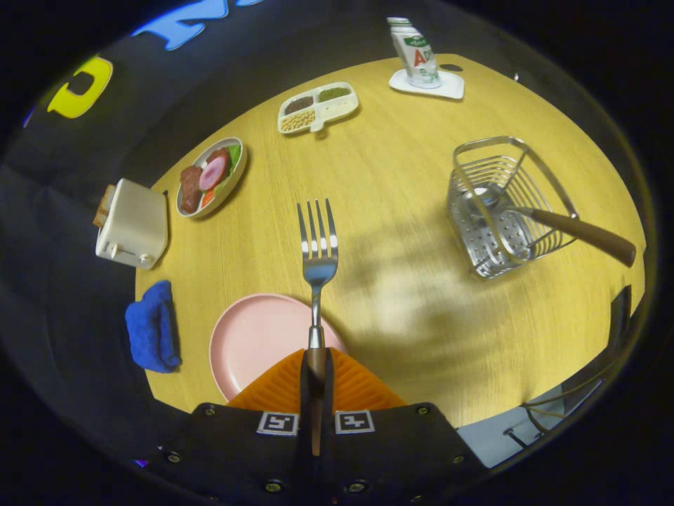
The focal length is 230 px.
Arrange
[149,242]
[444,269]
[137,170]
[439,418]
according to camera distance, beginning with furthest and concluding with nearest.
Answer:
[137,170], [149,242], [444,269], [439,418]

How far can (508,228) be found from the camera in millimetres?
183

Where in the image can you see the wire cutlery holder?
[508, 207]

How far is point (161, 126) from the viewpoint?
16.00 inches

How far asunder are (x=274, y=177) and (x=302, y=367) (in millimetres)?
314

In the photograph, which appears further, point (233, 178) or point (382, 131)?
point (233, 178)

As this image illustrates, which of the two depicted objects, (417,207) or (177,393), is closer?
(417,207)

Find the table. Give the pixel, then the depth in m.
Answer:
(399, 176), 0.257 m

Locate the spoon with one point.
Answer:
(567, 228)

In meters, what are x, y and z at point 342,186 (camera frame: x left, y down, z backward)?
(-0.008, -0.096, -0.281)

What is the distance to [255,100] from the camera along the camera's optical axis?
0.449 metres

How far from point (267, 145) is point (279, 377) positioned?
0.416 metres

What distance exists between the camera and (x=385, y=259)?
0.235 m

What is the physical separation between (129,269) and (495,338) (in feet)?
2.847

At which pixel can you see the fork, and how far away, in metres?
[318, 246], 0.148 metres

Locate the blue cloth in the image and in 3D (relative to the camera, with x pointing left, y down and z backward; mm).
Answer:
(152,327), at (306, 139, -271)

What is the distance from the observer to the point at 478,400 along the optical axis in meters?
0.152

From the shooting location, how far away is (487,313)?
18.1 cm

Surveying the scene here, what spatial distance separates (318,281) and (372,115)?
32.4cm

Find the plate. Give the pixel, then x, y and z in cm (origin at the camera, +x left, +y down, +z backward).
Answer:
(258, 338), at (9.3, 11.7, -24.5)

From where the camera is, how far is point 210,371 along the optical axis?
0.273m

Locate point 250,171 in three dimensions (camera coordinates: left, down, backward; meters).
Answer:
(0.149, -0.165, -0.361)

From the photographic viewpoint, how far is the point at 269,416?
6.0 cm
